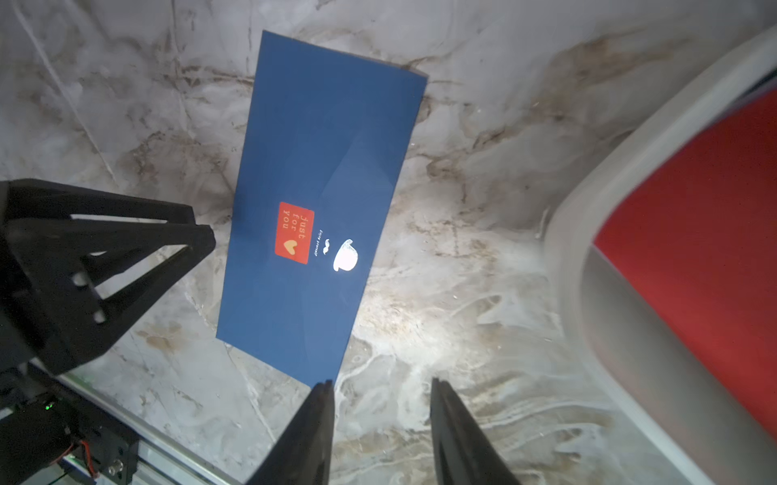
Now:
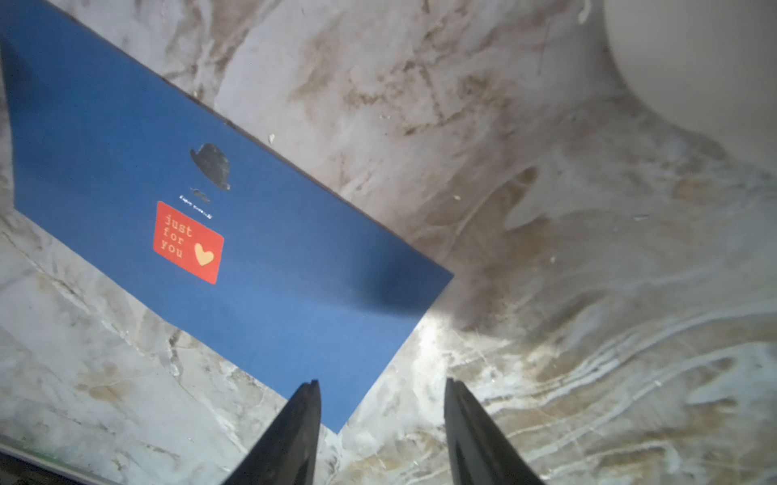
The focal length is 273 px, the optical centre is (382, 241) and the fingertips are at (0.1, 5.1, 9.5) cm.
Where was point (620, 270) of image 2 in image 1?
[533, 364]
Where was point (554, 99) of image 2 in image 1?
[516, 267]
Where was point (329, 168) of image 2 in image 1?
[385, 255]
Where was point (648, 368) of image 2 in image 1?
[538, 424]
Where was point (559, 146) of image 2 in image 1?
[514, 290]
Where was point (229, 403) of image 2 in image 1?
[261, 377]
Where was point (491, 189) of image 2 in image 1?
[475, 299]
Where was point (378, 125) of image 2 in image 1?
[421, 244]
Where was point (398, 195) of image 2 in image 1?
[422, 284]
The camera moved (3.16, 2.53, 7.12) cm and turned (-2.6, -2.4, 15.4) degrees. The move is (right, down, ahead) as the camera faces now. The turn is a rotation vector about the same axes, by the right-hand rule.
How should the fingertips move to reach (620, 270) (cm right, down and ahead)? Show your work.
Same point in image 1: (533, 364)
Lens distortion: small
Corrected for the turn = (533, 364) rotated by (2.6, 2.4, -15.4) degrees = (572, 306)
Disparity in x = 572 - 620 = -48 px
Pixels from centre = 572 - 382 = 190 px
Depth = (focal length * move right - pixels from centre * move ahead) / disparity = (273 * 3.16 - 190 * 7.12) / (-48) = (862.68 - 1352.8) / (-48) = -490.12 / (-48) = 10.2 cm
Right of the camera = (x - centre x) * depth / focal length = (620 - 382) * 10.2 / 273 = 8.9 cm
Down from the camera = (y - centre y) * depth / focal length = (270 - 241) * 10.2 / 273 = 1.1 cm
From the fingertips = (right, down, depth) - fingertips = (8.9, 1.1, 10.2) - (0.1, 5.1, 9.5) = (8.8, -4.0, 0.7) cm
Between the fingers? no
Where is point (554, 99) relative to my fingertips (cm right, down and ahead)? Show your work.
Same point in image 1: (516, 267)
Lens distortion: small, but non-square pixels can throw off triangulation
Estimated depth ~ 8.3 cm
Right of the camera ~ 5.2 cm
Down from the camera ~ -4.1 cm
From the fingertips = (right, down, depth) - fingertips = (5.2, -4.1, 8.3) - (0.1, 5.1, 9.5) = (5.1, -9.2, -1.2) cm
Between the fingers? no
